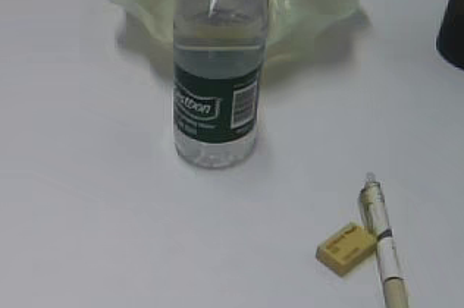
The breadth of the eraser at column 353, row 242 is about 2.2 cm.
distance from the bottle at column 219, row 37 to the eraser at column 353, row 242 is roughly 14.9 cm
